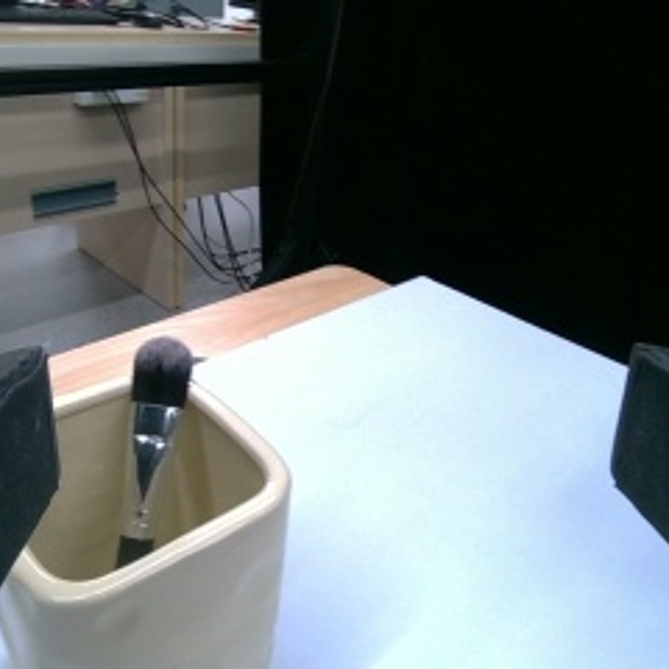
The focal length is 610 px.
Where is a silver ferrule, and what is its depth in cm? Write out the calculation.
Location: (154, 419)
Edge pixels: (146, 535), (157, 404)
Size in pixels = √((157 - 146)² + (535 - 404)²) = 131 px
Physical size ≈ 4.4 cm
Depth = focal length × physical size / size in pixels = 610 × 4.4 / 131 = 20.5 cm
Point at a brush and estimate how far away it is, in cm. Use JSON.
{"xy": [163, 366], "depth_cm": 20.6}
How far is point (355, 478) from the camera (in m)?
0.335
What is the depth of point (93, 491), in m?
0.221
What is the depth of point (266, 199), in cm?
139.5
